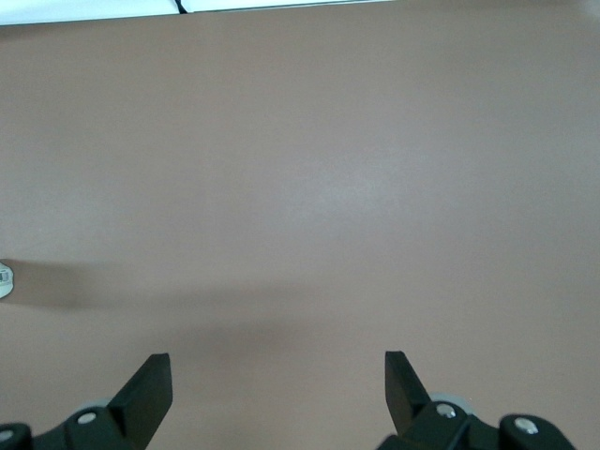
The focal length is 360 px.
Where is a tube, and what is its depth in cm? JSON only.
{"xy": [5, 279], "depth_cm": 58.1}
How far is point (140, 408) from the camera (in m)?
0.121
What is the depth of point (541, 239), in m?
0.621
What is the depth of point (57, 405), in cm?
61.7
